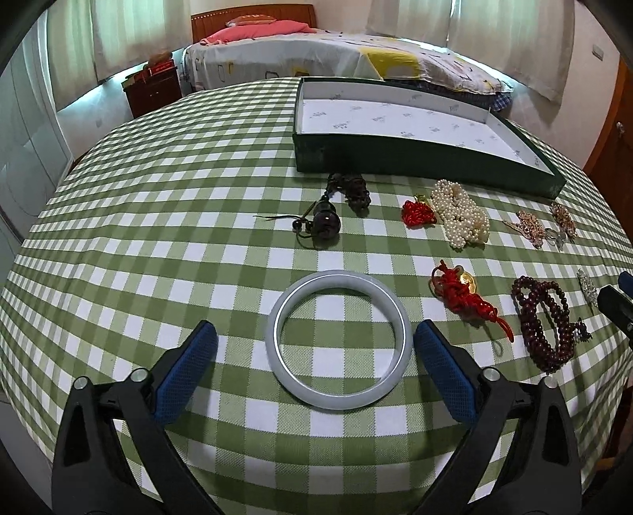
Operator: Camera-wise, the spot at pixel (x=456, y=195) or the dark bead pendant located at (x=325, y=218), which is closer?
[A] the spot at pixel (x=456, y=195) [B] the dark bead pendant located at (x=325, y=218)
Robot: B
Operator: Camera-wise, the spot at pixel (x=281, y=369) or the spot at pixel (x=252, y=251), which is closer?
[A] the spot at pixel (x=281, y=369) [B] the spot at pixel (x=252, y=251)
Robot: A
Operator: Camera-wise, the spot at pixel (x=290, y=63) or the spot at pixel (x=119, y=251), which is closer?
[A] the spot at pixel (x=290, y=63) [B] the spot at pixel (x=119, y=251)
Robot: B
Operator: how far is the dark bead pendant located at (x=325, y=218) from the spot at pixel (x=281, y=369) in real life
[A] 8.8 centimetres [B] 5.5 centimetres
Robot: A
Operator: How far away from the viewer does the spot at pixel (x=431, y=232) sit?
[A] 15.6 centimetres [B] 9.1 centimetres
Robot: A
